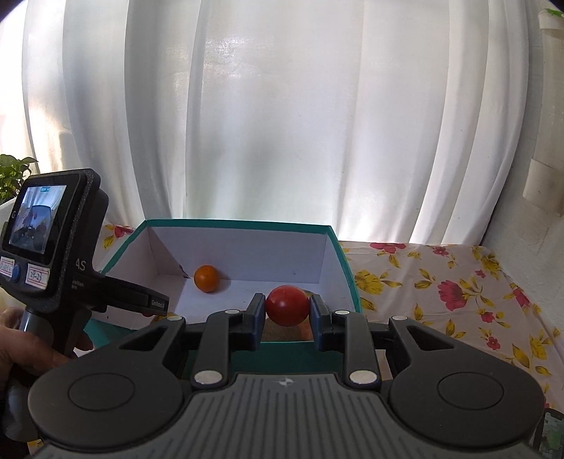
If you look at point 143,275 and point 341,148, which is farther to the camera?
point 341,148

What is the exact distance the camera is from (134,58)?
0.328m

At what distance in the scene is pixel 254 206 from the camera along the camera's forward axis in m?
0.526

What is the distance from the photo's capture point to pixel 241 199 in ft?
1.690

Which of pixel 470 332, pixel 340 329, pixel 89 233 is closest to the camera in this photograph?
pixel 340 329

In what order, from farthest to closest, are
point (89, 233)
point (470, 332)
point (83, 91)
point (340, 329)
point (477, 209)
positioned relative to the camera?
point (477, 209)
point (83, 91)
point (470, 332)
point (89, 233)
point (340, 329)

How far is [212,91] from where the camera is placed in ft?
1.282

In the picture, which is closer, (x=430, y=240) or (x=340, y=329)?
(x=340, y=329)

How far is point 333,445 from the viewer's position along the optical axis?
1.41 inches

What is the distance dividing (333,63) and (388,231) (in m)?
0.367

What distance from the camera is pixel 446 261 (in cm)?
51.4

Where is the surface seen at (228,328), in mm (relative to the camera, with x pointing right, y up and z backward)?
(-19, -30, -83)

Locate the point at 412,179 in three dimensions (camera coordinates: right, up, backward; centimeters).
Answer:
(25.3, 11.5, -47.7)

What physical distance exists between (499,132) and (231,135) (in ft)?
1.902

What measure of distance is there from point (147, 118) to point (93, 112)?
0.160m

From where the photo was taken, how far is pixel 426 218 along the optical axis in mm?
525

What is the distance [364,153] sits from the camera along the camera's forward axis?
46.1 centimetres

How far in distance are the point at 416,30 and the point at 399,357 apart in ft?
1.678

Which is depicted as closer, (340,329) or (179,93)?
(340,329)

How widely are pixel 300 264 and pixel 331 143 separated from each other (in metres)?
0.227

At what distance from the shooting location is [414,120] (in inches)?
16.14

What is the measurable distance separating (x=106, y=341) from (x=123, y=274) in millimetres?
116

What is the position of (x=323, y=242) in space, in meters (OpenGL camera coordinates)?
(0.055, -0.008, -0.392)
